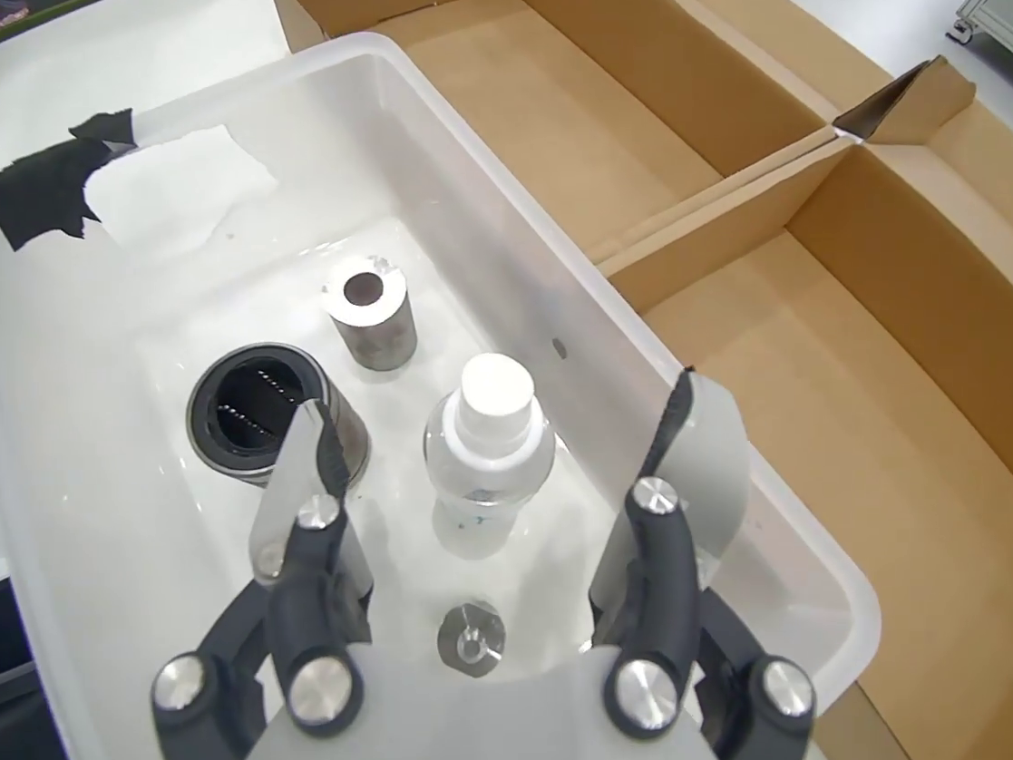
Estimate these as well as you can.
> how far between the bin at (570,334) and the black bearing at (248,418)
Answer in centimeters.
13.8 centimetres.
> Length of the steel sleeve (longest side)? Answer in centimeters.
5.9 centimetres.
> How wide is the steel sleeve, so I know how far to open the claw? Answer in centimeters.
3.4 centimetres.
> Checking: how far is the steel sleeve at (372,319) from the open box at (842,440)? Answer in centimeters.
25.6 centimetres.
